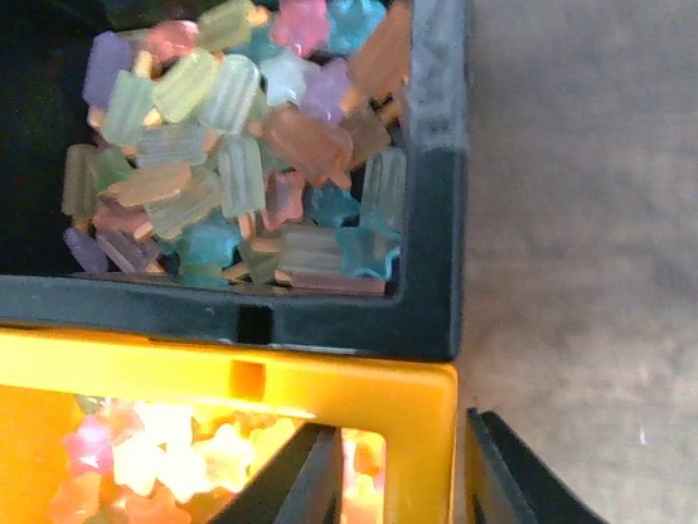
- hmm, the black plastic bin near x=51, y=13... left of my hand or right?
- Left.
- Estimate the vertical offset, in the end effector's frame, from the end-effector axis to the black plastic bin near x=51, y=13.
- Up 79 mm.
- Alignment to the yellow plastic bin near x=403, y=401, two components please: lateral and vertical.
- Right 0 mm / up 19 mm.
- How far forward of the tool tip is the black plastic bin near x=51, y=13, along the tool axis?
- About 127 mm.
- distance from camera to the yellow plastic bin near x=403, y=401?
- About 78 mm.
